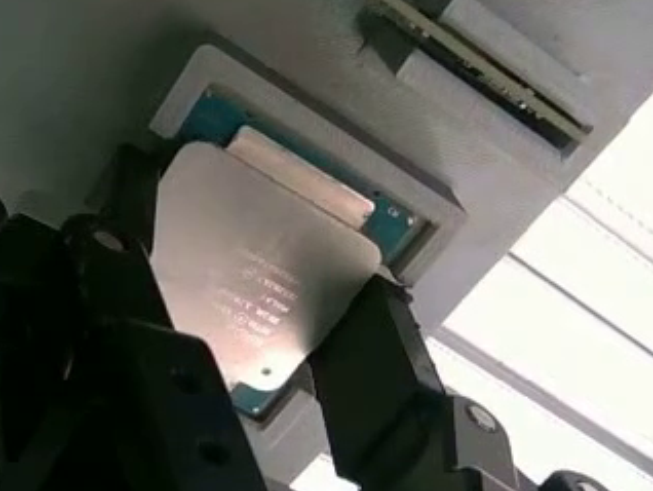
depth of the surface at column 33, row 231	4.5 in
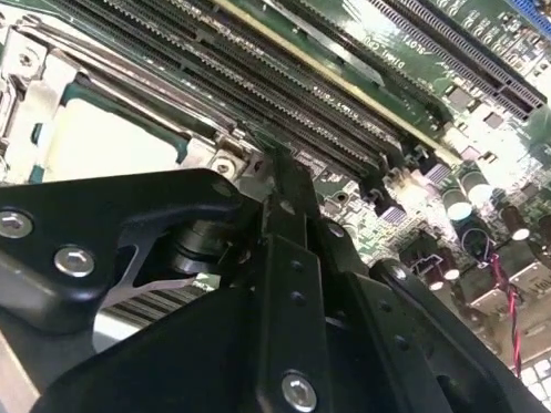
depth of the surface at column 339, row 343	3.5 in
